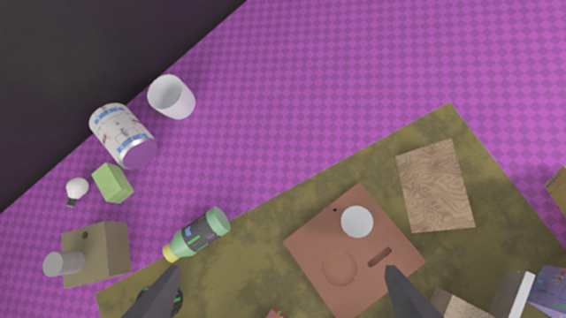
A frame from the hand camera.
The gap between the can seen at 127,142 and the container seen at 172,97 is 4.0 cm.
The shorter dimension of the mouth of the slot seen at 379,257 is 1.0 cm.
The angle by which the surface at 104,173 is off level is 1°.
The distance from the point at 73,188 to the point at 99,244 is 13.6 cm.
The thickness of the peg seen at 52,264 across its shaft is 3.5 cm.
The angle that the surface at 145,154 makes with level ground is 90°.
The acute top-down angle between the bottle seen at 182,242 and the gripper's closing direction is 32°.
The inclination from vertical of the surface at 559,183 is 0°.
